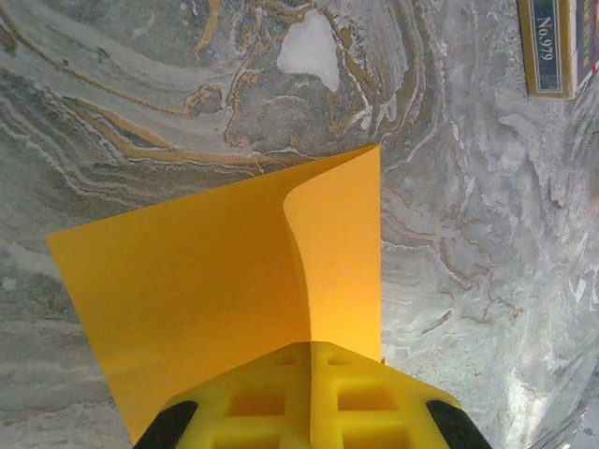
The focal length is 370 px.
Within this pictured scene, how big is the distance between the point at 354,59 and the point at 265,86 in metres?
0.031

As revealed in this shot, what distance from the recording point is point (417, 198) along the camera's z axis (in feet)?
0.483

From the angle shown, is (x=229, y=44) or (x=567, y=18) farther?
(x=567, y=18)

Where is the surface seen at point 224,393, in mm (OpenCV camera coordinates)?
(-15, 31, 66)

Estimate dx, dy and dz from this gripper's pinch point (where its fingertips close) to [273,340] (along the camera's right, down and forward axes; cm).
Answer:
(-1.1, 0.3, 2.7)

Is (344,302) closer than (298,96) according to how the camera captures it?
No

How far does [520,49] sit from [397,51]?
0.259ft

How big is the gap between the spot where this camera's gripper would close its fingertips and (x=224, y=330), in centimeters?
2.9

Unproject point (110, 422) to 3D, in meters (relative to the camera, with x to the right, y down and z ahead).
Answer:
(-0.052, 0.053, 0.098)

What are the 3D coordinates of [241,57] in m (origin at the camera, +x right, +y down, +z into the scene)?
(-0.015, -0.041, 0.089)

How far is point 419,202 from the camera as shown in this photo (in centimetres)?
14.9

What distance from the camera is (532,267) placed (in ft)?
0.805

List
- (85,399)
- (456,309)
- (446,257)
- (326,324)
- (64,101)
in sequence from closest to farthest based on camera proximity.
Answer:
(64,101), (85,399), (326,324), (446,257), (456,309)

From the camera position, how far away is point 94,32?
70mm

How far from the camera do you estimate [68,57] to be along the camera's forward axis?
0.227 feet

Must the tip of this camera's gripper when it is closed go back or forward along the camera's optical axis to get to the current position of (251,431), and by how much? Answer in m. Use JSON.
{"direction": "back", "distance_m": 0.035}

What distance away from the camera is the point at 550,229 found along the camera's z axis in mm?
246

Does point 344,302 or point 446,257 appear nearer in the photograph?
point 344,302

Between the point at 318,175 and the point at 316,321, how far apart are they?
0.172 ft

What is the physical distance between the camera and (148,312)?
0.093 m

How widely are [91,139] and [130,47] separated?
21 millimetres

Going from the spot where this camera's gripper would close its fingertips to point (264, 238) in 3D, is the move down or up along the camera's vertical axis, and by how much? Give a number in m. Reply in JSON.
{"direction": "up", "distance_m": 0.031}

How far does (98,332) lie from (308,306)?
2.48 inches

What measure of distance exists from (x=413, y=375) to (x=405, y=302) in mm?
52

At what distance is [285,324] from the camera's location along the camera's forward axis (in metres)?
0.121

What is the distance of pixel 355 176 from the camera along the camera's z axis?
121 mm

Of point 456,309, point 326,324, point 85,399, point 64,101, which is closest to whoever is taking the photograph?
point 64,101
